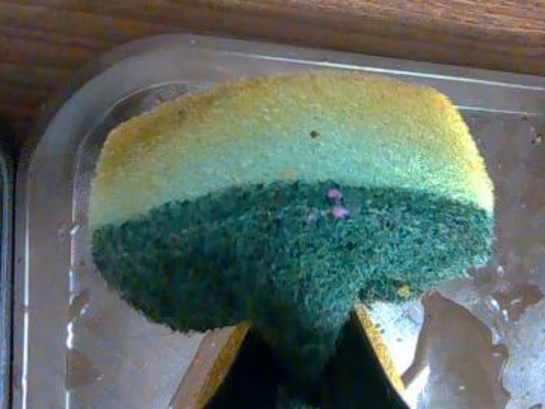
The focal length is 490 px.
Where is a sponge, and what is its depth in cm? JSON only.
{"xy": [290, 199], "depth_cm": 6.4}
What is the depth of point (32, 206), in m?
0.15
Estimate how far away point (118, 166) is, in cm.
7.0
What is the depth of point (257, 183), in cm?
6.4
